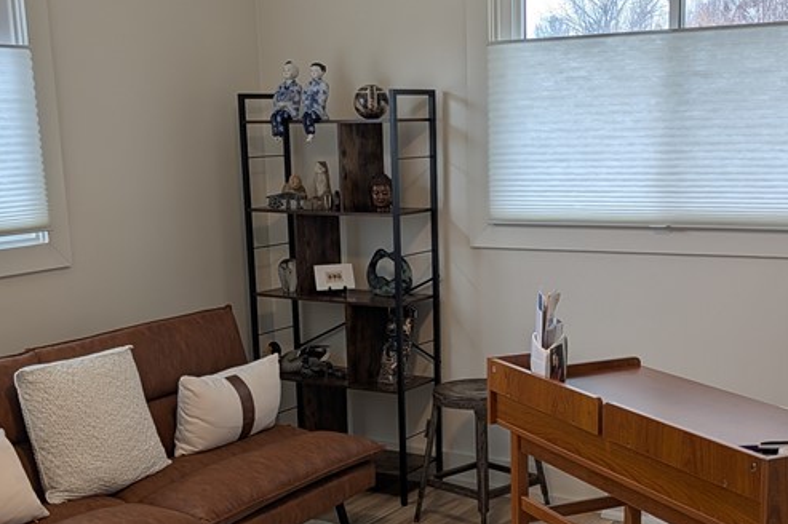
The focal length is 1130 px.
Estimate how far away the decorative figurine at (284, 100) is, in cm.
420.9
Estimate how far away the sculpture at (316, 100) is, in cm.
414.4
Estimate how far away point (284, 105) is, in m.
4.161
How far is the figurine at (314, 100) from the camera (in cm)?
414.4
